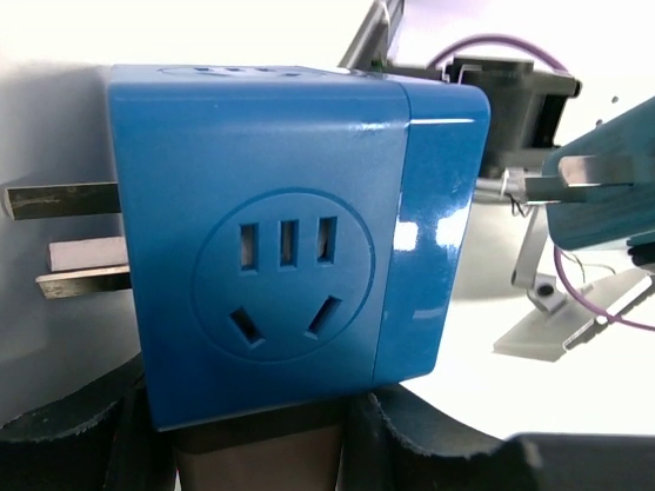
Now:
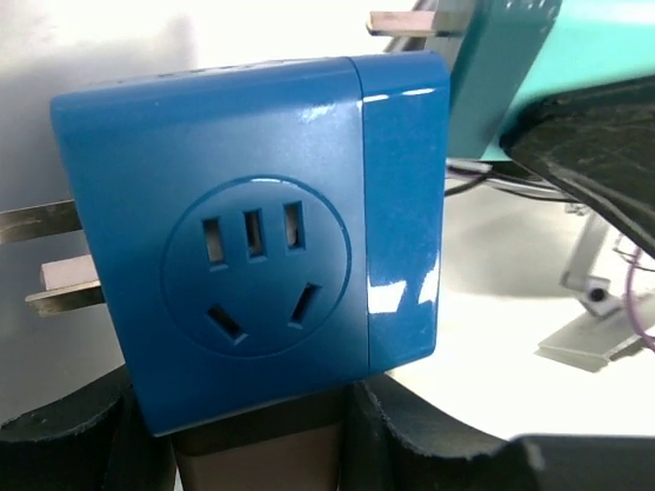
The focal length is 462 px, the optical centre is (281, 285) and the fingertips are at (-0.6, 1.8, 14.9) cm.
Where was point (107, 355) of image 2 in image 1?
[112, 353]
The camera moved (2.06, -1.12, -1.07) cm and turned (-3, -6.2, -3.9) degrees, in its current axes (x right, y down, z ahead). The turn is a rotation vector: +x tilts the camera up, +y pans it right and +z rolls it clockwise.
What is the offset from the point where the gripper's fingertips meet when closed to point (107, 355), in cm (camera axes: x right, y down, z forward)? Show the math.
Match in image 1: (112, 353)
Lens distortion: small
With the camera's turn undone = (112, 353) rotated by (3, 6.2, 3.9) degrees = (164, 317)
Parallax in x = 164 - 107 = 57 px
Pixels from centre = 164 - 281 = -117 px
Depth = (focal length * move right - pixels from centre * move ahead) / parallax = (462 * 2.06 - (-117) * (-1.07)) / 57 = (951.72 - 125.19) / 57 = 826.53 / 57 = 14.5 cm
Right of the camera = (x - centre x) * depth / focal length = (107 - 281) * 14.5 / 462 = -5.5 cm
Down from the camera = (y - centre y) * depth / focal length = (355 - 285) * 14.5 / 462 = 2.2 cm
Offset = (right, down, depth) - fingertips = (-5.5, 2.2, 14.5) - (-0.6, 1.8, 14.9) = (-4.9, 0.4, -0.4) cm
If I closed now, would that point be between the fingertips? maybe
